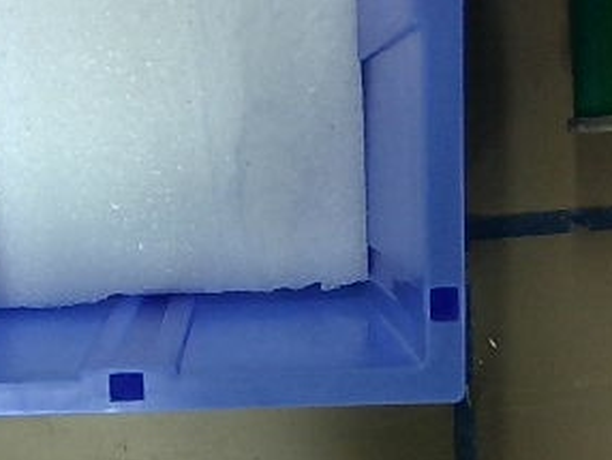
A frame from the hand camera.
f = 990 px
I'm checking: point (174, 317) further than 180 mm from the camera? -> yep
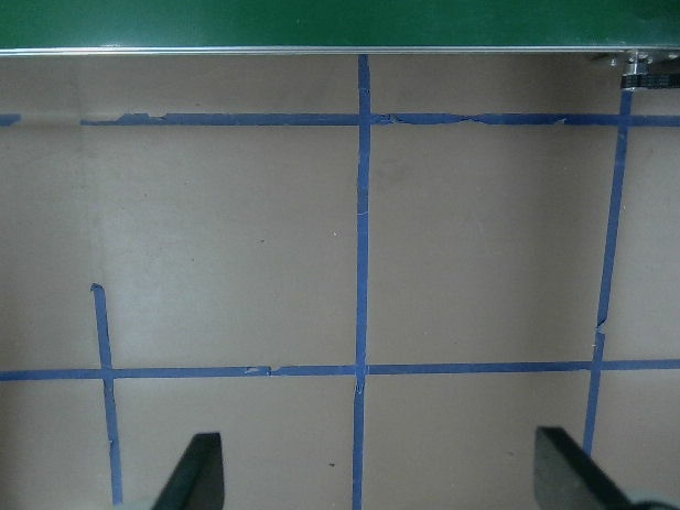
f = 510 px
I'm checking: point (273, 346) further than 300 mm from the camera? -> yep
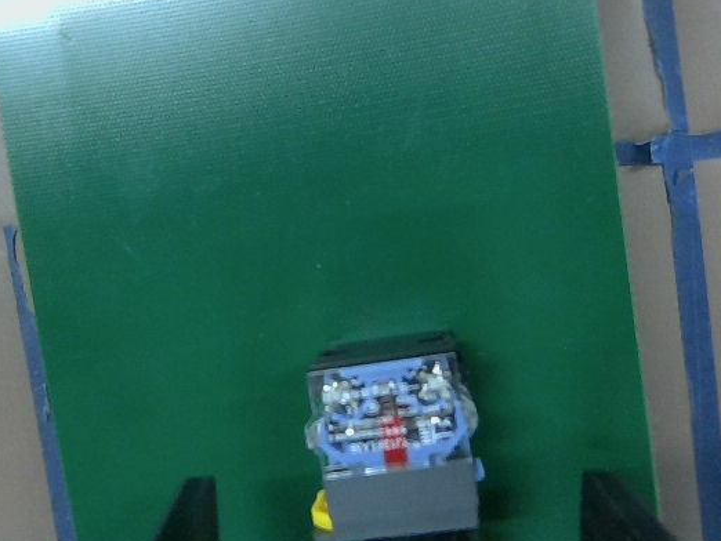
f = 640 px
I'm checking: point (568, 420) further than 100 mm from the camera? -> yep
